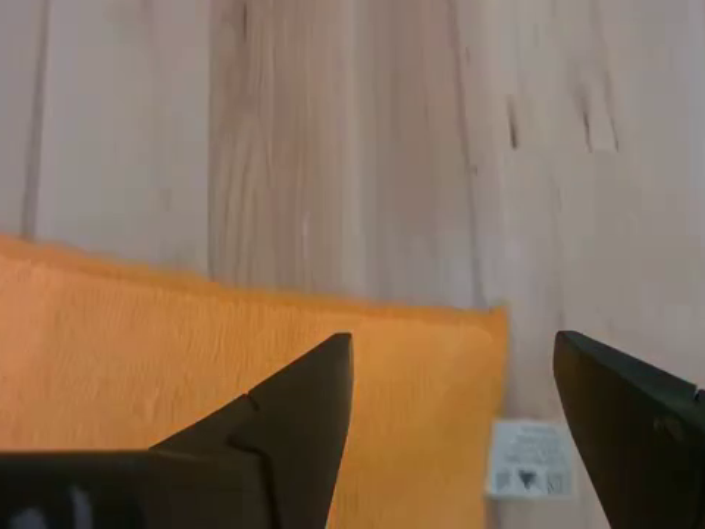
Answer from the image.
The real width of the small white care label is roughly 1.0 in.
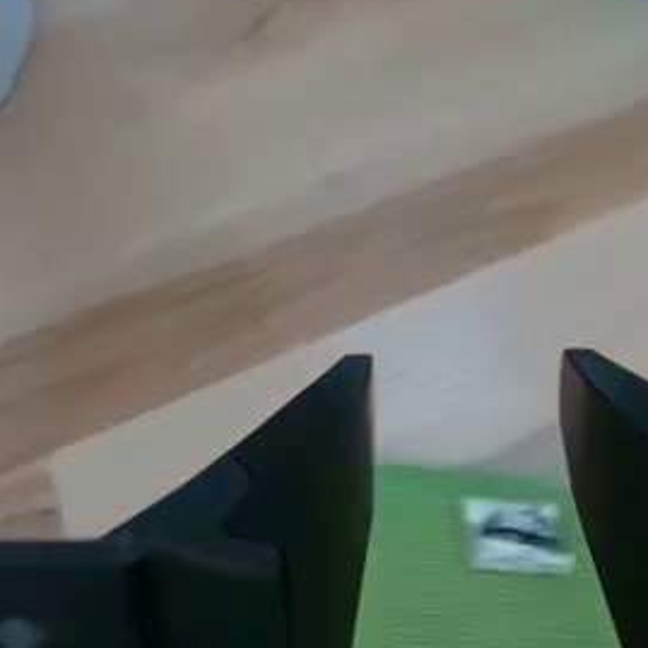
The real width of the small white label is roughly 0.6 in.
